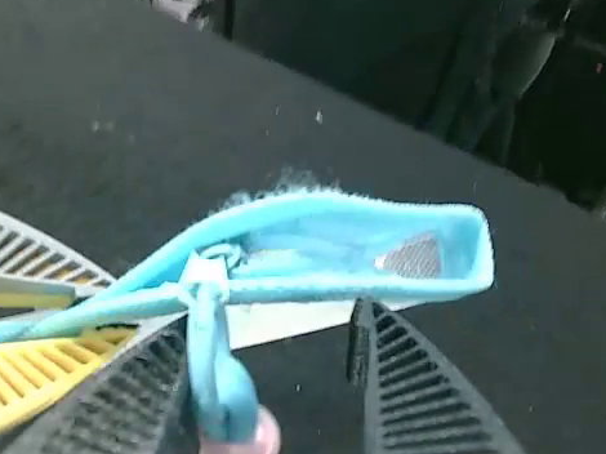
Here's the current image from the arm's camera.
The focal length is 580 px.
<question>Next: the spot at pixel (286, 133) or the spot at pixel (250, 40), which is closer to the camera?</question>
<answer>the spot at pixel (286, 133)</answer>
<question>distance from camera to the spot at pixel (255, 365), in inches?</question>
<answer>12 in</answer>
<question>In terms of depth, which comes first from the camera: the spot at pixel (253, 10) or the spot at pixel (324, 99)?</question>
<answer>the spot at pixel (324, 99)</answer>
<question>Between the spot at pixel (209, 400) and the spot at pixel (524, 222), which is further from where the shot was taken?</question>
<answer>the spot at pixel (524, 222)</answer>
